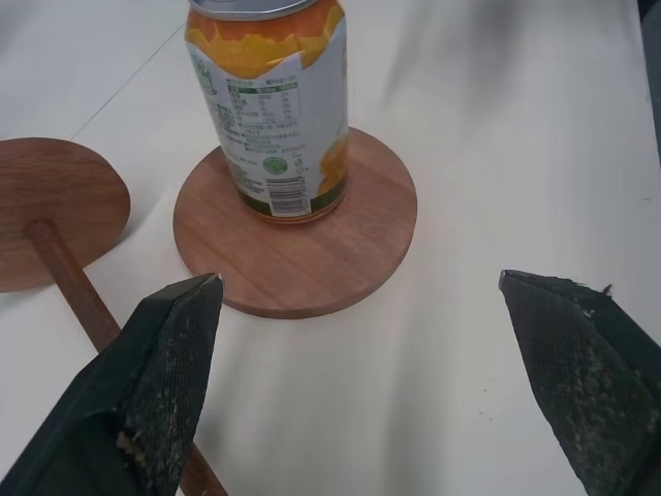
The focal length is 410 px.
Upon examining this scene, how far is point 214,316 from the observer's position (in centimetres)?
9.7

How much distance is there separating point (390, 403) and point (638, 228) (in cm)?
17.1

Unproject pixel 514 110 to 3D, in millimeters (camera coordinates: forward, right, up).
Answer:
(280, 128, 97)

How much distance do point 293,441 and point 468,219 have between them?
0.486ft

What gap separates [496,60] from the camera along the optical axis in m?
0.311

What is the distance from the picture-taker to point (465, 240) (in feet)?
0.734

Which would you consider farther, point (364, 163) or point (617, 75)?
point (617, 75)

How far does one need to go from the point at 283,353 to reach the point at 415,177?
13.2 centimetres

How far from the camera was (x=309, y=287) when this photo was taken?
0.204 meters

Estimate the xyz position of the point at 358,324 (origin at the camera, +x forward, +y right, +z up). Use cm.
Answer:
(20.2, 1.4, -3.7)

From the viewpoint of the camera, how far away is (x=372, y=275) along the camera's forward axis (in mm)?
206

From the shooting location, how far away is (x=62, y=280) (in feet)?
0.611

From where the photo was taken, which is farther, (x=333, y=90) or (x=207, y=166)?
(x=207, y=166)

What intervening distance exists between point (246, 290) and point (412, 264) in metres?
0.088

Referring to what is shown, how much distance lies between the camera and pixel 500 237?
22.4 centimetres

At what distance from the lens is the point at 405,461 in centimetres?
16.9

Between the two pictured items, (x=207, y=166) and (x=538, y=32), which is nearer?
(x=207, y=166)
